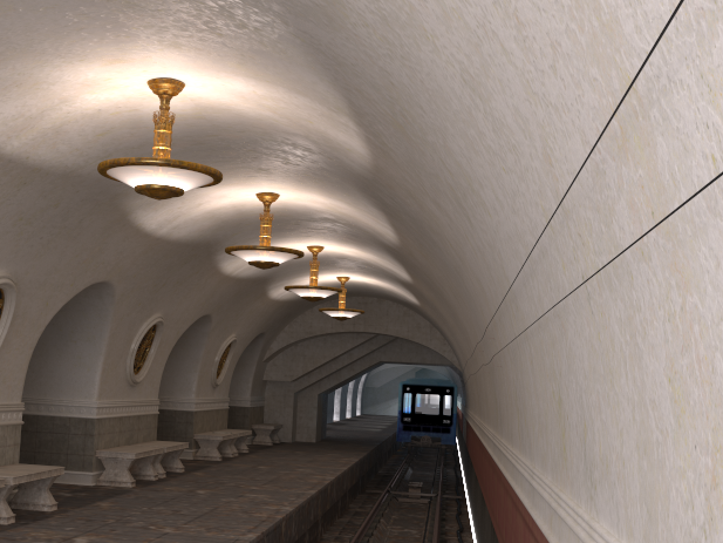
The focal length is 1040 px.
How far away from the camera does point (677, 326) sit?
2061mm

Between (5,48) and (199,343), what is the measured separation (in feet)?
45.4

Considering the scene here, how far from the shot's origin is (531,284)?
15.3ft

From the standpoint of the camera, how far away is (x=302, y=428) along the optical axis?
97.2 feet

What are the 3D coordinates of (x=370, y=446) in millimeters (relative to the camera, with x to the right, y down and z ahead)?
(258, 4919, 29229)

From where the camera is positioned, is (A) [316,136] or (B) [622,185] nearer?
(B) [622,185]

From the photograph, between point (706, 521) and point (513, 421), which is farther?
point (513, 421)

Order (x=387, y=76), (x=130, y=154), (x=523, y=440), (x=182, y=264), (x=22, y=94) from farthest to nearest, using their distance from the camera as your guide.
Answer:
(x=182, y=264)
(x=130, y=154)
(x=22, y=94)
(x=523, y=440)
(x=387, y=76)

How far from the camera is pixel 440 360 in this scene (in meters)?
29.5

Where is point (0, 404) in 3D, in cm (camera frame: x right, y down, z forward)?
(-413, 152, 1160)

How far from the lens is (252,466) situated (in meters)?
20.0

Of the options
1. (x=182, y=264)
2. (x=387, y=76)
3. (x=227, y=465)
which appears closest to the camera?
(x=387, y=76)

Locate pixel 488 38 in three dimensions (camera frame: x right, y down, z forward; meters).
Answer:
(0.38, -0.70, 3.18)

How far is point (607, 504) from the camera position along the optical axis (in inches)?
127

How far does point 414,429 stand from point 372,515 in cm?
1818

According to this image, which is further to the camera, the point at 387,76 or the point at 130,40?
the point at 130,40

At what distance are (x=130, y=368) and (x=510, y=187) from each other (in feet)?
42.2

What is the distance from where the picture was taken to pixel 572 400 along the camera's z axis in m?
3.95

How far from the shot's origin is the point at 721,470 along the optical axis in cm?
186

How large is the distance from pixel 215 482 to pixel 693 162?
15.3 m

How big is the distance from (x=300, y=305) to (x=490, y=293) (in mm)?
18878

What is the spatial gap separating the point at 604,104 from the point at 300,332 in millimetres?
25384

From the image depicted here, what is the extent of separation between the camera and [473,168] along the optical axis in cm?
499
